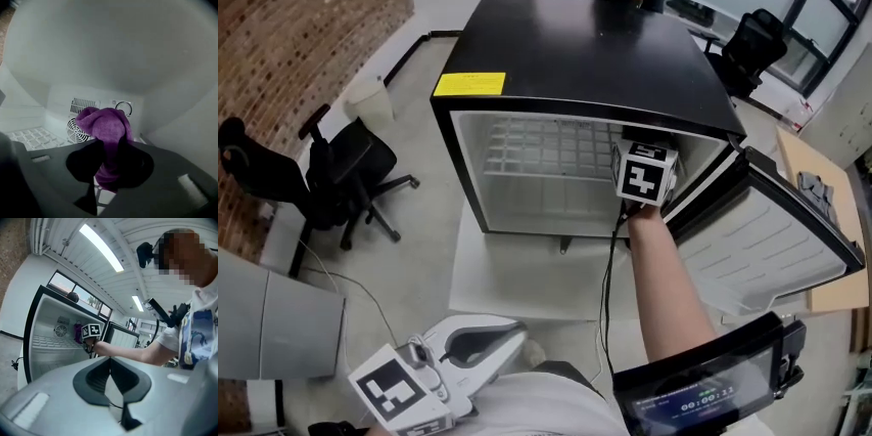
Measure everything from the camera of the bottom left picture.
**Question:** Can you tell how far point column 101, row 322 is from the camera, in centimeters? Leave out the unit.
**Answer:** 39.8

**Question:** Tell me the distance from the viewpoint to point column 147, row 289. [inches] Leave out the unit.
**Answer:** 70.7

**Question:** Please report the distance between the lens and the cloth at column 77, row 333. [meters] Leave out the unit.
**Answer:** 0.417

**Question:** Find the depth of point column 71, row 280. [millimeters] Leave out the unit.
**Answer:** 1912

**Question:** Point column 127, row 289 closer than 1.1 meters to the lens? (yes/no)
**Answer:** No.

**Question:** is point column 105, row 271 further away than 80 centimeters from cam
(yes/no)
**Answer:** Yes.

